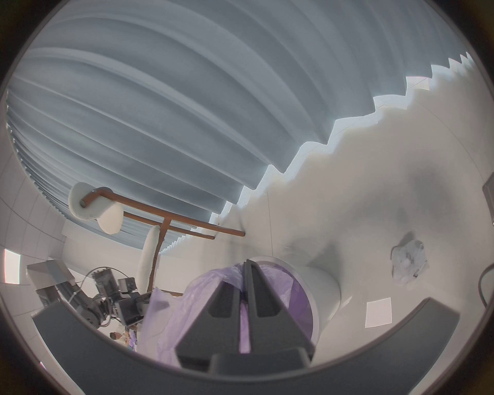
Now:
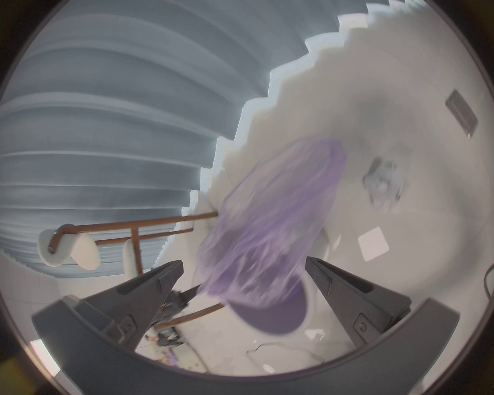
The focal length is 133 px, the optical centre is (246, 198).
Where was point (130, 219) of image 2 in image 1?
[164, 207]
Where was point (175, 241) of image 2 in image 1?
[190, 240]
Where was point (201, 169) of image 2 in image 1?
[244, 187]
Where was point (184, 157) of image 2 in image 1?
[234, 172]
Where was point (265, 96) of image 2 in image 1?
[325, 142]
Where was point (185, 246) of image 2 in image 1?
[200, 249]
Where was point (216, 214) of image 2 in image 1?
[243, 233]
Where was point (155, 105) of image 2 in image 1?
[227, 120]
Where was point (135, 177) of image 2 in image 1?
[184, 172]
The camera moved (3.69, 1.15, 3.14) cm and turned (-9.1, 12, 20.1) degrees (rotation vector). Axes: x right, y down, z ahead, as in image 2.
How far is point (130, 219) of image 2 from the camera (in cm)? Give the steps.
In image 1: (164, 207)
Lens distortion: too large to triangulate
Estimated depth ≈ 68.5 cm
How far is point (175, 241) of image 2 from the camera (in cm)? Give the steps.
In image 1: (190, 240)
Lens distortion: too large to triangulate
Estimated depth ≈ 117.9 cm
